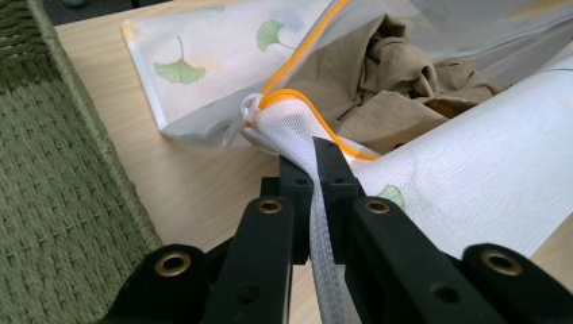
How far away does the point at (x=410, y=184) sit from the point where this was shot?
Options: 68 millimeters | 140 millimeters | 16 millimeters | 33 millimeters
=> 140 millimeters
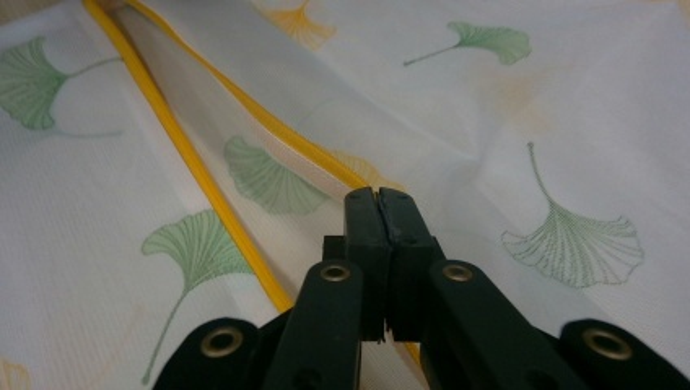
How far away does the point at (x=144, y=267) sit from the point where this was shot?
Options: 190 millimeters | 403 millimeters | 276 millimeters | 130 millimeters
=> 130 millimeters
